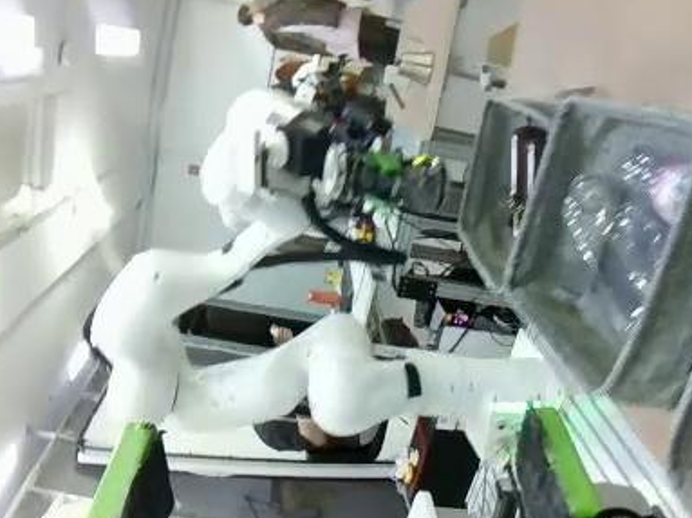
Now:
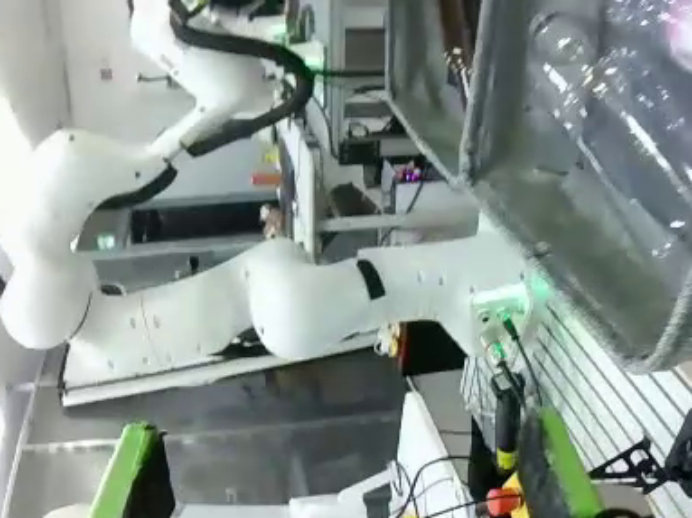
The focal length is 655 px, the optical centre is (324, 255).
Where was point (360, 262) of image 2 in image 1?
[407, 364]
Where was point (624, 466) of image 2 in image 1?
out of view
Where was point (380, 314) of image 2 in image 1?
[414, 410]
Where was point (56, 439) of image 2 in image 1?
[63, 489]
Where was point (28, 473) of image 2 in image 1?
[27, 512]
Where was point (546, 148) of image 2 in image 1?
[570, 274]
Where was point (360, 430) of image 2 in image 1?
out of view
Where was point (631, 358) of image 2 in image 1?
[594, 390]
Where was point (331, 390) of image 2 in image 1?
out of view
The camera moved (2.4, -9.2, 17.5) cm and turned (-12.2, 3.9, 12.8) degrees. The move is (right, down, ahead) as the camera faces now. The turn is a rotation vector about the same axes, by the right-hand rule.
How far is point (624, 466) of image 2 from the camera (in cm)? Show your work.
Match in image 1: out of view, so can't triangulate
Depth by eye ~ 67.5 cm
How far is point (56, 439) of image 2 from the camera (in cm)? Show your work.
Match in image 1: (63, 489)
Lens distortion: too large to triangulate
Depth by eye ~ 341.0 cm
